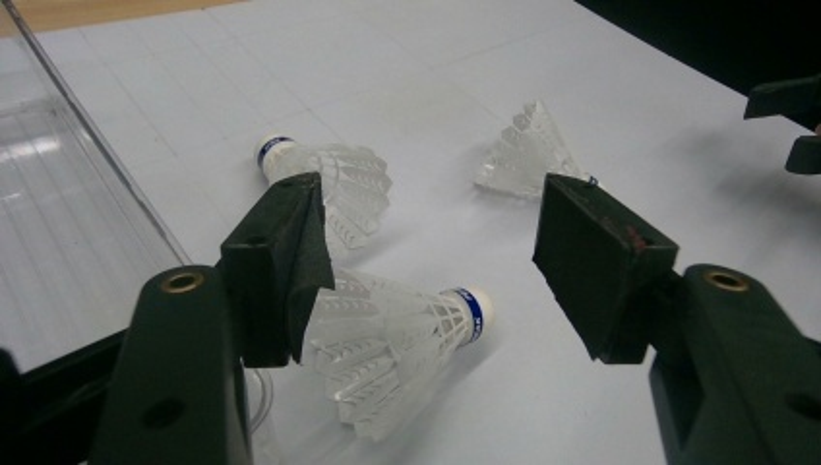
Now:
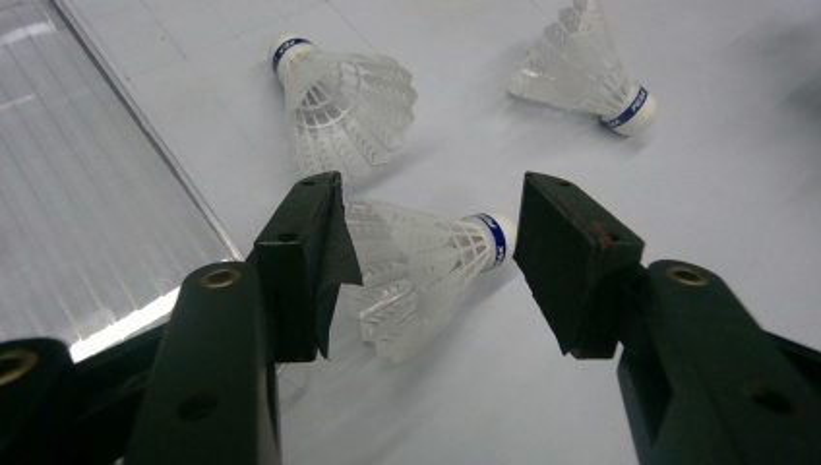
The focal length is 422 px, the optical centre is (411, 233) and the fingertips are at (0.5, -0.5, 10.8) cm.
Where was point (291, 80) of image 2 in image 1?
[275, 170]
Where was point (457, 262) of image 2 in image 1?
[436, 329]
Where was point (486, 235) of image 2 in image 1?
[463, 307]
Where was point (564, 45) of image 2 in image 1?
[520, 142]
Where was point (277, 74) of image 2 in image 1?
[262, 168]
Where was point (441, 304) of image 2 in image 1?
[422, 371]
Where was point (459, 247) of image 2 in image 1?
[437, 315]
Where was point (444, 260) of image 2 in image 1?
[422, 326]
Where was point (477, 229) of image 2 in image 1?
[453, 301]
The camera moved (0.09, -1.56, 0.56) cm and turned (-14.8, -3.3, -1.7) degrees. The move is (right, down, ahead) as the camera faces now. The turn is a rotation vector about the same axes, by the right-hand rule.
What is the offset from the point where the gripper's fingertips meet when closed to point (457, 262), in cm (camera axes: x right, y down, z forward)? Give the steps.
In image 1: (436, 329)
Lens distortion: small
With the camera's turn undone = (436, 329) rotated by (14.8, 3.3, 1.7) degrees = (459, 220)
Shift in y = 220 - 262 = -42 px
Pixels from centre = 220 - 233 = -13 px
Depth = (focal length · move down - pixels from centre · move ahead) / shift = (422 · (-1.56) - (-13) · 0.56) / (-42) = (-658.32 - (-7.28)) / (-42) = -651.04 / (-42) = 15.5 cm
Right of the camera = (x - centre x) · depth / focal length = (457 - 411) · 15.5 / 422 = 1.7 cm
Down from the camera = (y - centre y) · depth / focal length = (262 - 233) · 15.5 / 422 = 1.1 cm
Offset = (right, down, depth) - fingertips = (1.7, 1.1, 15.5) - (0.5, -0.5, 10.8) = (1.2, 1.6, 4.7) cm
Between the fingers? no
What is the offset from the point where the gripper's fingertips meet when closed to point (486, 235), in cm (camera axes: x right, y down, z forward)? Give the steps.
In image 1: (463, 307)
Lens distortion: small
With the camera's turn undone = (463, 307) rotated by (14.8, 3.3, 1.7) degrees = (487, 199)
Shift in y = 199 - 235 = -36 px
Pixels from centre = 199 - 233 = -34 px
Depth = (focal length · move down - pixels from centre · move ahead) / shift = (422 · (-1.56) - (-34) · 0.56) / (-36) = (-658.32 - (-19.04)) / (-36) = -639.28 / (-36) = 17.8 cm
Right of the camera = (x - centre x) · depth / focal length = (486 - 411) · 17.8 / 422 = 3.2 cm
Down from the camera = (y - centre y) · depth / focal length = (235 - 233) · 17.8 / 422 = 0.1 cm
Offset = (right, down, depth) - fingertips = (3.2, 0.1, 17.8) - (0.5, -0.5, 10.8) = (2.7, 0.6, 7.0) cm
Between the fingers? no
